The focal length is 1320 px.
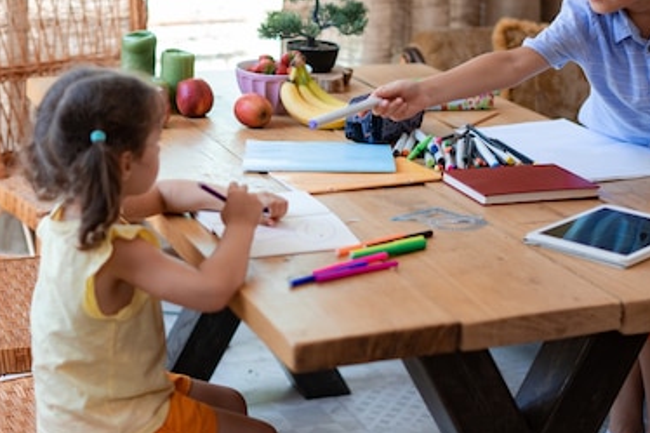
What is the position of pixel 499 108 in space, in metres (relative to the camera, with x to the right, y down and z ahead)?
(0.37, -0.23, 2.76)

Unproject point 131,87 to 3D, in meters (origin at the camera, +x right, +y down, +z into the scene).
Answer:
(-0.25, -0.17, 1.72)

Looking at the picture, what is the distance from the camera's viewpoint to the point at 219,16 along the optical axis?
3.76 metres

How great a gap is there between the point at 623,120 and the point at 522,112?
253 millimetres

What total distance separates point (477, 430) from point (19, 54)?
1.90 metres

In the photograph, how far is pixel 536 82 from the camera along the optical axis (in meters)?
3.66

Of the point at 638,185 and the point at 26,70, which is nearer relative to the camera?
the point at 638,185

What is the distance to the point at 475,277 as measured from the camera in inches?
69.9

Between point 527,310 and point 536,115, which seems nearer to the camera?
point 527,310

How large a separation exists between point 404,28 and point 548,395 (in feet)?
6.74

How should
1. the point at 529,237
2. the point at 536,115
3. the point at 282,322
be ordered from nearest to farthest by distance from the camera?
the point at 282,322
the point at 529,237
the point at 536,115

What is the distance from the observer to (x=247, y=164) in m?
2.27

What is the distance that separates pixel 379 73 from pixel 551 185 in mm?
948

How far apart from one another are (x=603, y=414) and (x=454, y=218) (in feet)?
1.20

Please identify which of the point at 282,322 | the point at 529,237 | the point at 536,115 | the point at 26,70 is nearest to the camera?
the point at 282,322

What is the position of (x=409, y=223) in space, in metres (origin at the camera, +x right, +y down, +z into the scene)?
(0.13, 0.01, 2.01)

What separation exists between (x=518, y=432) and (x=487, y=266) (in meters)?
0.25

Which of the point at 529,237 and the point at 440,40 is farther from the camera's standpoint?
the point at 440,40

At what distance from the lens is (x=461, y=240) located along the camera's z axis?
76.0 inches

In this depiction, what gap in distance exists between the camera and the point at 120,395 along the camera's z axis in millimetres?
1774

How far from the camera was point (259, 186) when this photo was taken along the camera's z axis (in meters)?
2.17

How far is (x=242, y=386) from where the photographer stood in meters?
3.13

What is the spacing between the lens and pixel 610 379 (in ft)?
6.44
